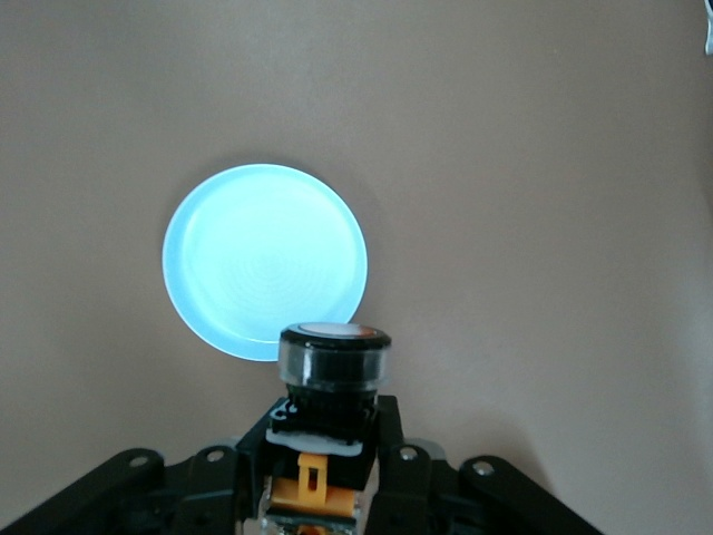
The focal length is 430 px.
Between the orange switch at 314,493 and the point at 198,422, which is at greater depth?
The point at 198,422
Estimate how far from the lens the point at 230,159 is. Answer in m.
Roughly 0.394 m
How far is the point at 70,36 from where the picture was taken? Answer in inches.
Roughly 14.2 in
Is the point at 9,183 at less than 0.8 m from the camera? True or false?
True
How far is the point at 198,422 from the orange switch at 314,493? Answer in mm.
Roughly 368 mm
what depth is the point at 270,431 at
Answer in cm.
Roughly 13.1 cm
